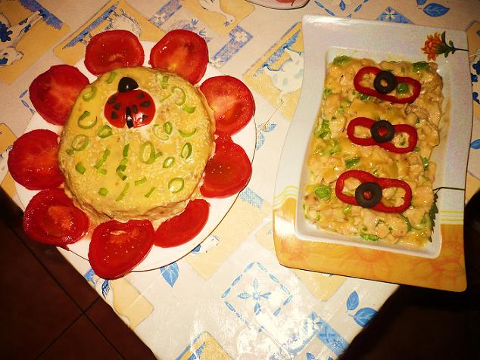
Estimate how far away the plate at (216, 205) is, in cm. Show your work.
Opposite edges: (220, 70), (70, 251)
Real span ≈ 24.8 cm
Apparent span = √((220 - 70)² + (251 - 70)²) = 235 px
Focal length ≈ 490 px
Distance from the camera = focal length · real span / apparent span = 490 · 24.8 / 235 = 51.7 cm
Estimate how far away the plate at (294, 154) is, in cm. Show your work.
Opposite edges: (391, 22), (362, 248)
Real span ≈ 23.0 cm
Apparent span = √((391 - 362)² + (248 - 22)²) = 228 px
Distance from the camera = focal length · real span / apparent span = 490 · 23.0 / 228 = 49.4 cm
